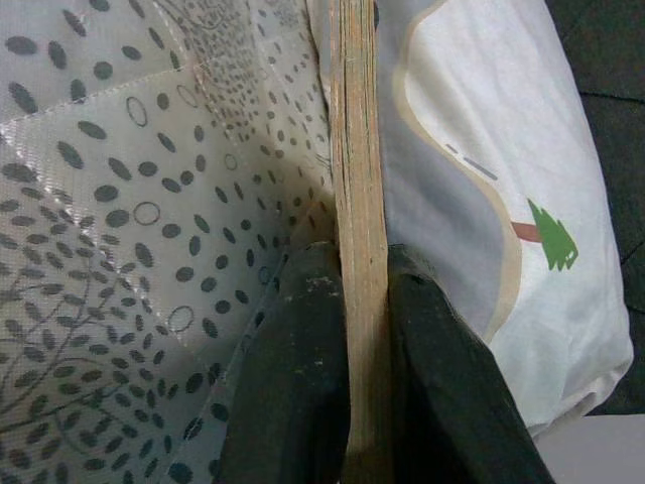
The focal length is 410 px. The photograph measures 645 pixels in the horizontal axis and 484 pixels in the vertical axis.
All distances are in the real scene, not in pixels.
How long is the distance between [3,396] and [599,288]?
0.793 ft

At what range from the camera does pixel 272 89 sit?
20.8cm

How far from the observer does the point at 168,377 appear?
112 mm

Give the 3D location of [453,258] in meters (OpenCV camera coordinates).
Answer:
(0.068, 0.010, 0.218)

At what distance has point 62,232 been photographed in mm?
98

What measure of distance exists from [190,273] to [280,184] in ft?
0.253

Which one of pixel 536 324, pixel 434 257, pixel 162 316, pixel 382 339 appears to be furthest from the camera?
pixel 434 257

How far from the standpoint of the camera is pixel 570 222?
0.209m

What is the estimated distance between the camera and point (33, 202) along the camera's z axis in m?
0.093

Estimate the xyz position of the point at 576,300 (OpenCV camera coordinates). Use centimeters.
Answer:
(12.4, 3.0, 20.0)

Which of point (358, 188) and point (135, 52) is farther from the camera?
point (135, 52)

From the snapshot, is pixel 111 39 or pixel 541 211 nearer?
pixel 111 39

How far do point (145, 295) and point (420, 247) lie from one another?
0.514ft

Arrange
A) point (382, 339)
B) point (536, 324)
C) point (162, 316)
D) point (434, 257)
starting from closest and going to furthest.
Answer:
1. point (382, 339)
2. point (162, 316)
3. point (536, 324)
4. point (434, 257)

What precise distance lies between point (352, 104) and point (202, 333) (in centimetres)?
8.1

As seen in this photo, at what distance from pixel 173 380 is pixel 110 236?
4.3cm

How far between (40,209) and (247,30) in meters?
0.148

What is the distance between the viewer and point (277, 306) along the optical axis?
7.0 centimetres

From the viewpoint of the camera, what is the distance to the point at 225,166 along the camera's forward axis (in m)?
0.156

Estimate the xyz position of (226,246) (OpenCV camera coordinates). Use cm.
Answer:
(-3.5, 0.2, 14.4)

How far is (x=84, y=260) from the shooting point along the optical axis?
10.0 centimetres

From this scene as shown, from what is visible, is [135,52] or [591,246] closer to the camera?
[135,52]

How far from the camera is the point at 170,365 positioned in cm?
11.3
